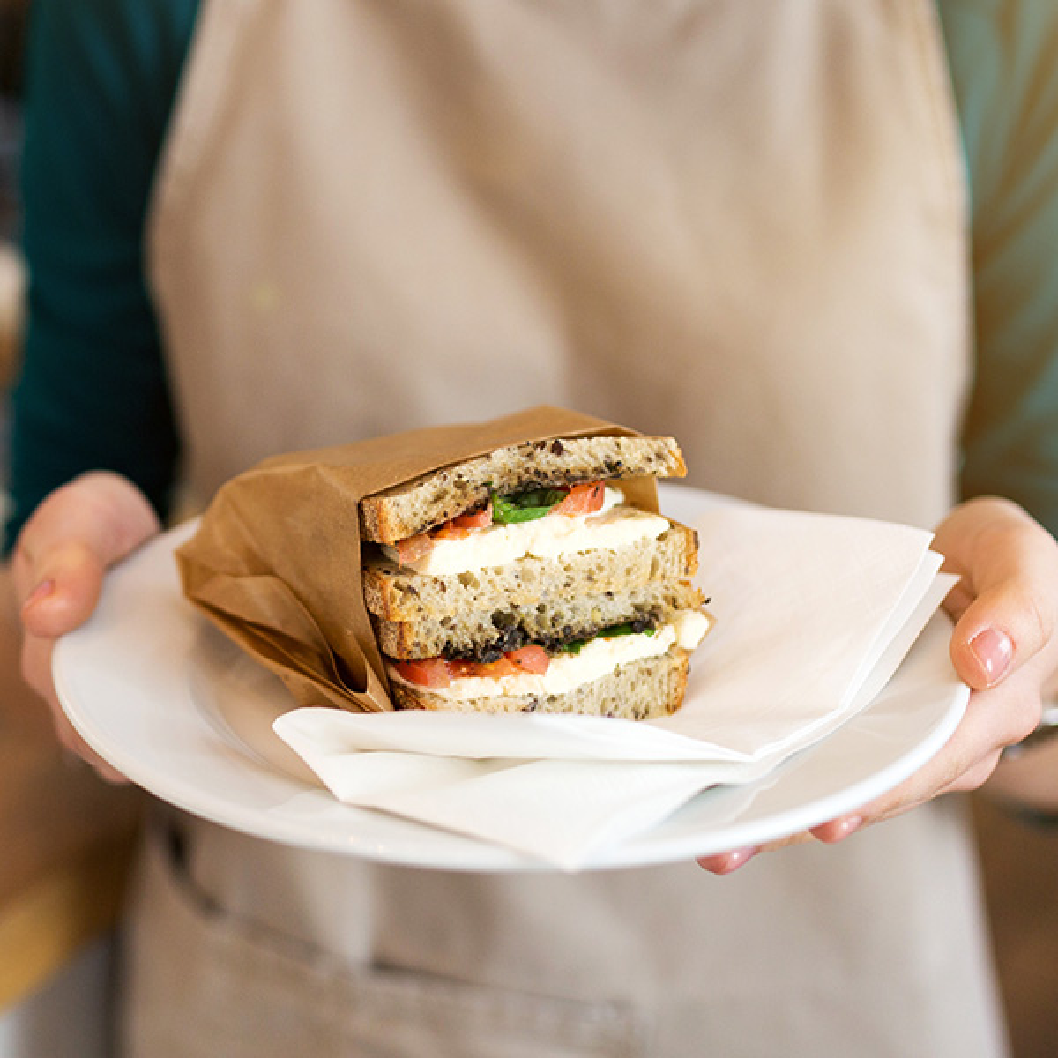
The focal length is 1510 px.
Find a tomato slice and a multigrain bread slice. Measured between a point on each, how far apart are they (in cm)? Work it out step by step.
Tomato slice: at (503, 665), depth ~ 45.2 cm
Multigrain bread slice: at (529, 579), depth ~ 45.7 cm
Offset in the image plane ~ 2.7 cm
Depth offset = 45.7 - 45.2 = 0.5 cm
Straight-line distance = sqrt(offset in the image plane**2 + depth offset**2) = sqrt(2.7**2 + 0.5**2) = 2.7 cm
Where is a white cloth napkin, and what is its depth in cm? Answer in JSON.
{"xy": [725, 722], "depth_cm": 42.7}
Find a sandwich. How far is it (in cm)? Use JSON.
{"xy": [536, 581], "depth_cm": 45.9}
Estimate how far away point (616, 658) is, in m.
0.469
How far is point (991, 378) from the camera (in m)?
0.576
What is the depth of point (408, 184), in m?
0.577
